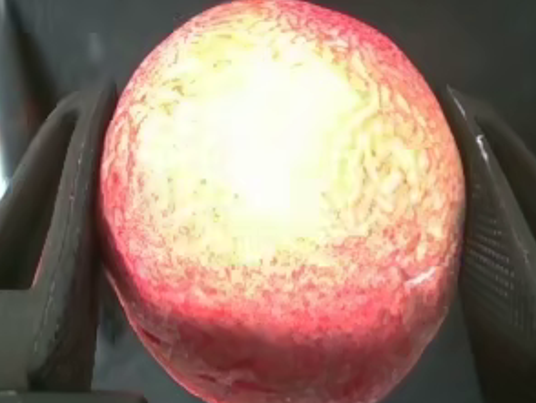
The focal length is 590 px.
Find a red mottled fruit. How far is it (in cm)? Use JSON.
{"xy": [281, 166], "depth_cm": 9.0}
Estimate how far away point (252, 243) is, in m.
0.09
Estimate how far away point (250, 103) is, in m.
0.10
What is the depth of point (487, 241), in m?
0.10
